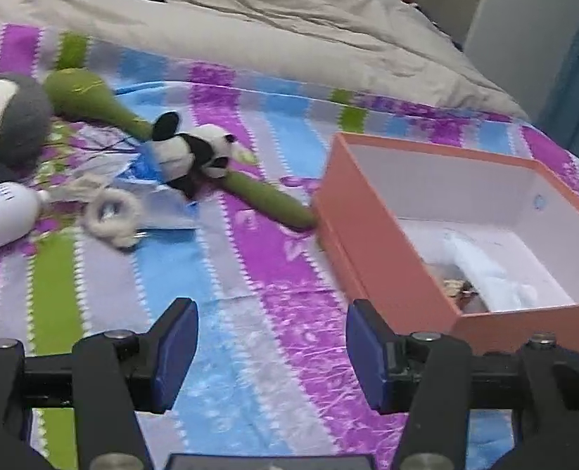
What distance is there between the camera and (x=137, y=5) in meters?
0.882

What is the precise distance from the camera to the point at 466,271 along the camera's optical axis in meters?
0.564

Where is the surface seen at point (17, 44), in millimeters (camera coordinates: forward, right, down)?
(689, -416, -285)

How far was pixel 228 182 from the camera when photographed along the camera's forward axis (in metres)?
0.638

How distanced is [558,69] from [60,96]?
2.460m

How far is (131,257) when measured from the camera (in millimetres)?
511

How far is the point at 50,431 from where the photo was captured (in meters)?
0.332

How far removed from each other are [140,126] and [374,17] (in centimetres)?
89.8

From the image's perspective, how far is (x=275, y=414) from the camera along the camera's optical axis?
40.3 centimetres

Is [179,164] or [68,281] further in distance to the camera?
[179,164]

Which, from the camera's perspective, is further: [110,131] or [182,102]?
[182,102]

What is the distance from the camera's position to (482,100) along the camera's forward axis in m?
1.096

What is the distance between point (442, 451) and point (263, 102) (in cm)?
80.3

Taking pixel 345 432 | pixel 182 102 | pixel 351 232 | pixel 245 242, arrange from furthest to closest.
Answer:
pixel 182 102 > pixel 245 242 > pixel 351 232 > pixel 345 432

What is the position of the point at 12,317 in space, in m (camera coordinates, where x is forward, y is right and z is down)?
(0.398, -0.233, 0.074)

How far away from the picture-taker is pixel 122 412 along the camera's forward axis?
0.074 metres

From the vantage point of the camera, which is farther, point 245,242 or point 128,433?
point 245,242

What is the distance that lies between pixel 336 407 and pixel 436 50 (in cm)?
110.5

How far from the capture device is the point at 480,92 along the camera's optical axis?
109.3 cm

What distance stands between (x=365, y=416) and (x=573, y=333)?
211mm

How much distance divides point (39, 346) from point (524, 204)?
0.662 metres

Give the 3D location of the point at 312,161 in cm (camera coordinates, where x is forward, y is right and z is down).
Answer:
(75.7, 3.3, -10.7)

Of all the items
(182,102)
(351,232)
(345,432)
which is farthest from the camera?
(182,102)
